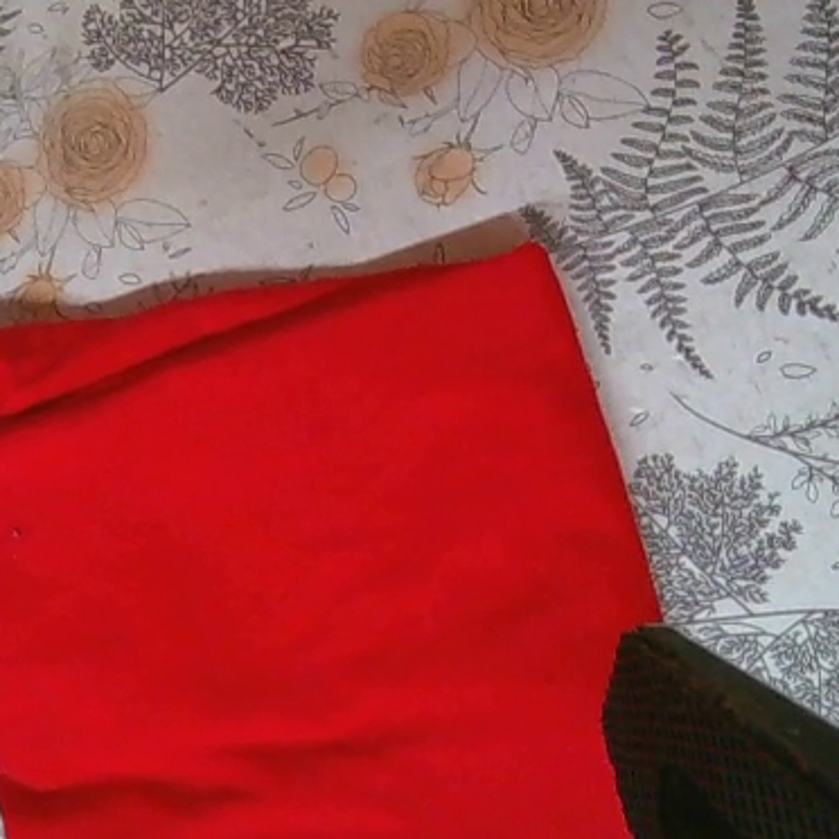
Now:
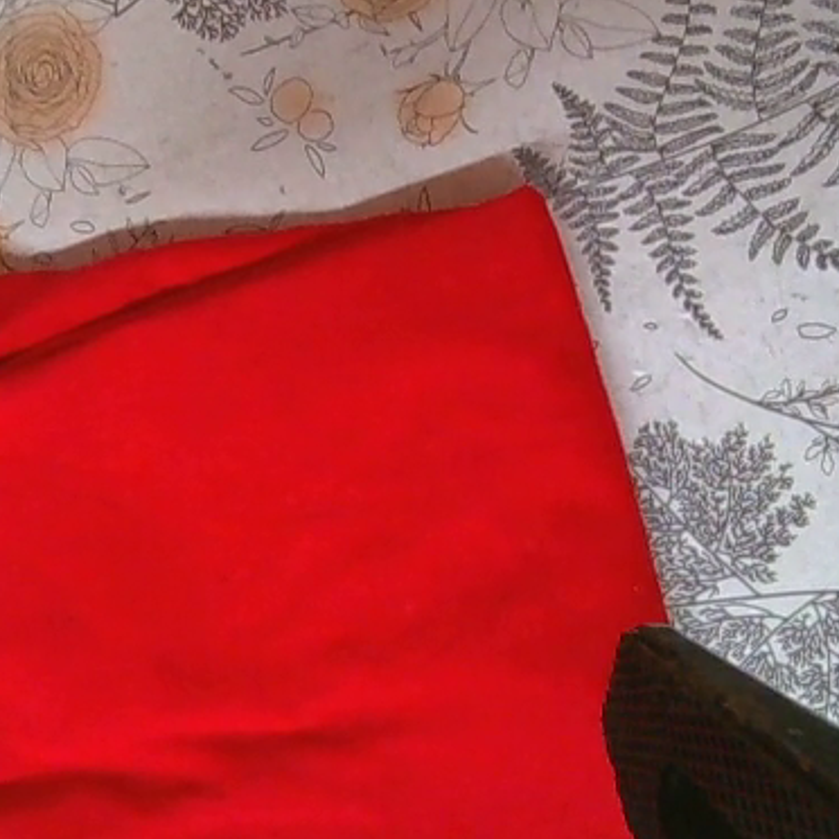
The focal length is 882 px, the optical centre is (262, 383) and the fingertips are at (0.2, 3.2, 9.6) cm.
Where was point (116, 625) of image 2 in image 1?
[160, 643]
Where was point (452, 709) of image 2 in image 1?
[468, 719]
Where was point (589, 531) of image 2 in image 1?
[593, 554]
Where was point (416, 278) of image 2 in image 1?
[432, 325]
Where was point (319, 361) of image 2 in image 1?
[345, 400]
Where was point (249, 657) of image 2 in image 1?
[282, 672]
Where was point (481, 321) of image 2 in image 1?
[492, 363]
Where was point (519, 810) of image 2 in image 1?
[531, 814]
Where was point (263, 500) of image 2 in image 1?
[294, 528]
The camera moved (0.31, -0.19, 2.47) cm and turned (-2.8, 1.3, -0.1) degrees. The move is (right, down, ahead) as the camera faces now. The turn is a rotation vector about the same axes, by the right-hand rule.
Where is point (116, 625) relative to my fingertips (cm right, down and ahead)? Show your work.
In image 1: (160, 643)
Lens distortion: small
Without the rotation = (160, 643) rotated by (2.8, -1.3, 0.1) degrees = (141, 597)
Shift in y = 597 - 625 = -28 px
Pixels from centre = 597 - 383 = 214 px
Depth = (focal length · move down - pixels from centre · move ahead) / shift = (882 · (-0.19) - 214 · 2.47) / (-28) = (-167.58 - 528.58) / (-28) = -696.16 / (-28) = 24.9 cm
Right of the camera = (x - centre x) · depth / focal length = (116 - 262) · 24.9 / 882 = -4.1 cm
Down from the camera = (y - centre y) · depth / focal length = (625 - 383) · 24.9 / 882 = 6.8 cm
Offset = (right, down, depth) - fingertips = (-4.1, 6.8, 24.9) - (0.2, 3.2, 9.6) = (-4.3, 3.6, 15.3) cm
Between the fingers? no
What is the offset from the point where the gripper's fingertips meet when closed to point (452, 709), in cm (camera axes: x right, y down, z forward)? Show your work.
In image 1: (468, 719)
Lens distortion: small
Without the rotation = (468, 719) rotated by (2.8, -1.3, 0.1) degrees = (443, 669)
Shift in y = 669 - 709 = -40 px
Pixels from centre = 669 - 383 = 286 px
Depth = (focal length · move down - pixels from centre · move ahead) / shift = (882 · (-0.19) - 286 · 2.47) / (-40) = (-167.58 - 706.42) / (-40) = -874 / (-40) = 21.9 cm
Right of the camera = (x - centre x) · depth / focal length = (452 - 262) · 21.9 / 882 = 4.7 cm
Down from the camera = (y - centre y) · depth / focal length = (709 - 383) · 21.9 / 882 = 8.1 cm
Offset = (right, down, depth) - fingertips = (4.7, 8.1, 21.9) - (0.2, 3.2, 9.6) = (4.5, 4.9, 12.3) cm
Between the fingers? no
